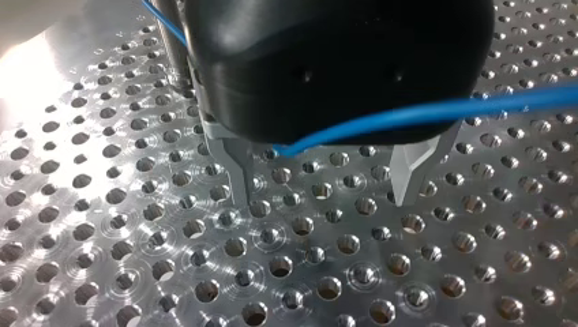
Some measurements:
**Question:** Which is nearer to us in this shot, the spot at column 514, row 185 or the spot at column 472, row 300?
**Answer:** the spot at column 472, row 300

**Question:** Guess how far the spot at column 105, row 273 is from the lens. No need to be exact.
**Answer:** 160 mm

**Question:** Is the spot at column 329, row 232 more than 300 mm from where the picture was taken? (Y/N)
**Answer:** N

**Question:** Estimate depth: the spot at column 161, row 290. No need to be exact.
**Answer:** 155 mm

